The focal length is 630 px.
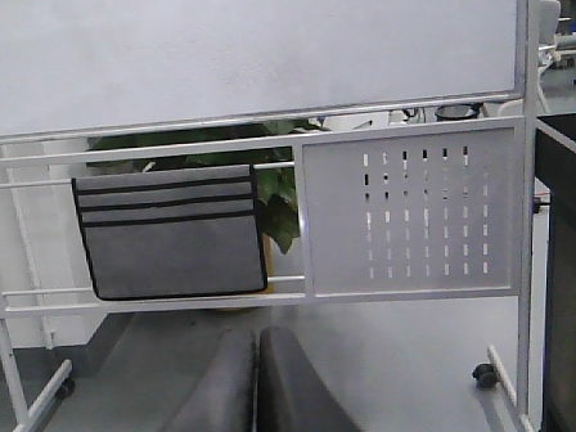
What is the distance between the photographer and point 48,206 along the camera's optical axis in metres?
1.735

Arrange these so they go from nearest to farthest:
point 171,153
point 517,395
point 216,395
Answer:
point 216,395 → point 171,153 → point 517,395

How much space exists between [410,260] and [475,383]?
1.872 feet

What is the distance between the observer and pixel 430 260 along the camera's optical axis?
135.3cm

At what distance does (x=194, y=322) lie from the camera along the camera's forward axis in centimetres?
223.0

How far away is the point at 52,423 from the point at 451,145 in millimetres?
1284

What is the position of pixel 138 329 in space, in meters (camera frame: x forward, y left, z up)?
(2.208, 0.528, -0.402)

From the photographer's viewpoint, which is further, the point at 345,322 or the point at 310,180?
the point at 345,322

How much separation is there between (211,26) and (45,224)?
84.2 cm

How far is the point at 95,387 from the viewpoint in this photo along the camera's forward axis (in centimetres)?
187.8

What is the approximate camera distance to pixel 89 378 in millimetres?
1923

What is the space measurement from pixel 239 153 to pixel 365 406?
0.759 metres

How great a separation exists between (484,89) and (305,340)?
1.070 m

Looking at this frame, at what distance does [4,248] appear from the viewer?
5.857 feet

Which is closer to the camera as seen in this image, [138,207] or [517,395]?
[138,207]

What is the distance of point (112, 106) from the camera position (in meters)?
1.290

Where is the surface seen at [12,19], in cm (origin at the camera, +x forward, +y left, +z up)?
(125.2, 55.2, 39.3)

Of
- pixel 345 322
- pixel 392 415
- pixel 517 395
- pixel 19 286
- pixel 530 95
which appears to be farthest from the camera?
pixel 345 322

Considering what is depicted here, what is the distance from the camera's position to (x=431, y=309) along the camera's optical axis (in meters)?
2.161

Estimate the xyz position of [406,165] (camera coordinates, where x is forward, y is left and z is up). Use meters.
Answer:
(1.291, -0.237, 0.102)

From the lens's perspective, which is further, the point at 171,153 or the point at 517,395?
the point at 517,395

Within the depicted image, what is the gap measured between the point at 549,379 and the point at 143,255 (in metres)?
0.926

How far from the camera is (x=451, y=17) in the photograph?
120.0 cm
